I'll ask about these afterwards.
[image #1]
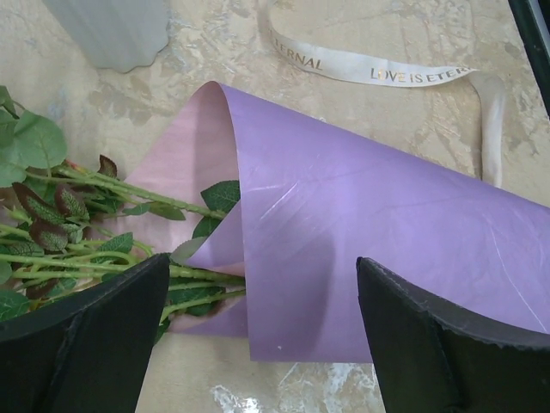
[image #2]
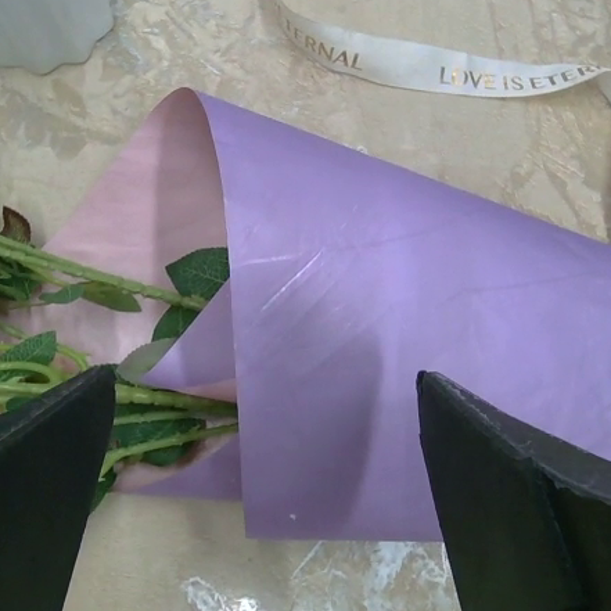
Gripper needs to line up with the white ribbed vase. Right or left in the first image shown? Left
